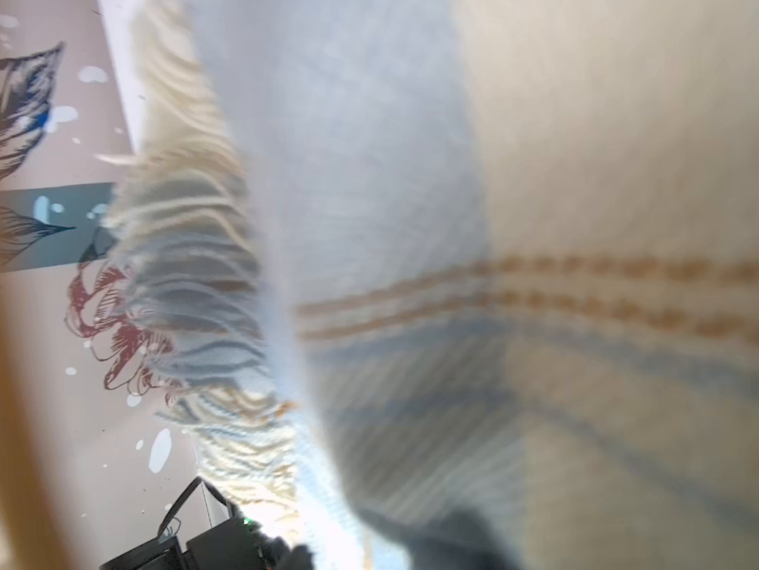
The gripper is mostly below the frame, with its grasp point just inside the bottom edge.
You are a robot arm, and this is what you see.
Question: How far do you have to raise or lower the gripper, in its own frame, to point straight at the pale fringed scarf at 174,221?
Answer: 4.1 centimetres up

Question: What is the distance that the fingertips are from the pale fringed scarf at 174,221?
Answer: about 18.0 centimetres

